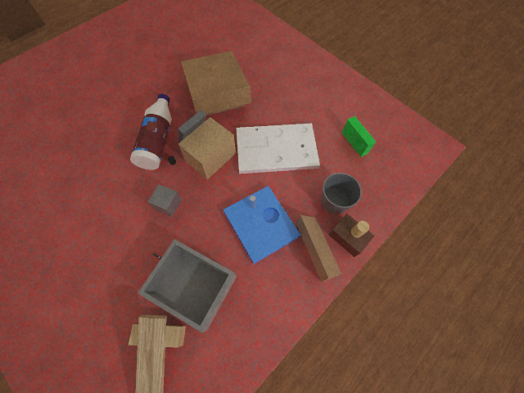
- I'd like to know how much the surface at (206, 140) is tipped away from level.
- 0°
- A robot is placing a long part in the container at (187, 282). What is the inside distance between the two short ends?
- 12 centimetres
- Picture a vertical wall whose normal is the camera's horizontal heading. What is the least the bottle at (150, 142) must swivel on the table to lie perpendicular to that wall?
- 2°
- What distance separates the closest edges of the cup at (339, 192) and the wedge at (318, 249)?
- 3 centimetres
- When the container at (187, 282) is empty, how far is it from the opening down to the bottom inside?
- 5 centimetres
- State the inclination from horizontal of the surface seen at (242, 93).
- 79°
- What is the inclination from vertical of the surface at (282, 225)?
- 90°
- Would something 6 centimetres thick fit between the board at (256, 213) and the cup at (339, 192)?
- yes
